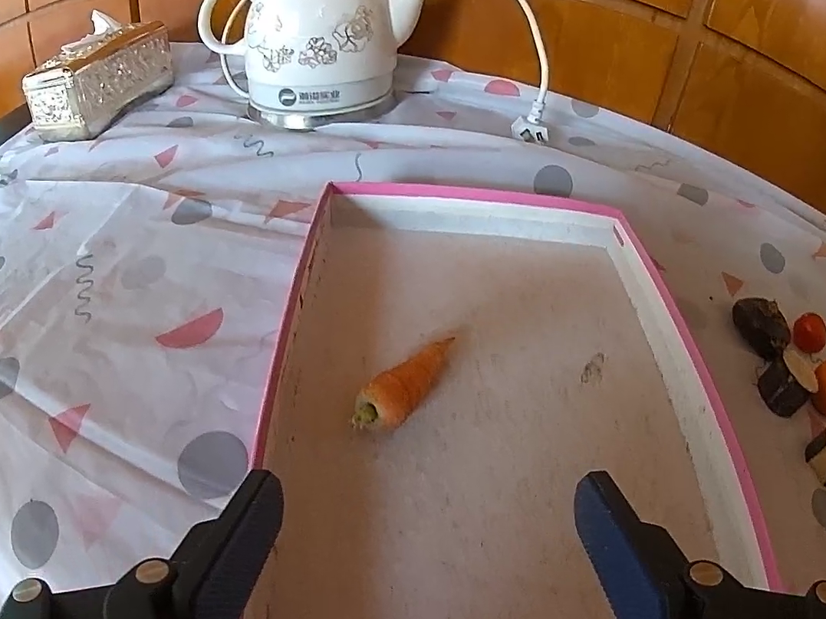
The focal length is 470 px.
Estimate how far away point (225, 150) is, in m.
0.344
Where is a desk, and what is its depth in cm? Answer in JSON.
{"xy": [47, 313], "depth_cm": 21.7}
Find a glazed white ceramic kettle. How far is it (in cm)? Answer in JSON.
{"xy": [314, 35], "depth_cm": 32.6}
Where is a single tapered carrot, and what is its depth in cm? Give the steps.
Location: (404, 384)
Opposite edges: (390, 368), (423, 401)
Apparent span = √((423 − 390)² + (401 − 368)²) = 47 px
Physical span ≈ 1.9 cm
Distance = focal length × physical span ÷ apparent span = 470 × 1.9 ÷ 47 = 19.0 cm
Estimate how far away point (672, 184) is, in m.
0.346
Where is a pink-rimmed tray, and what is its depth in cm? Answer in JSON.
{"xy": [534, 427], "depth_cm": 19.9}
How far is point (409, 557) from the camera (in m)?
0.157
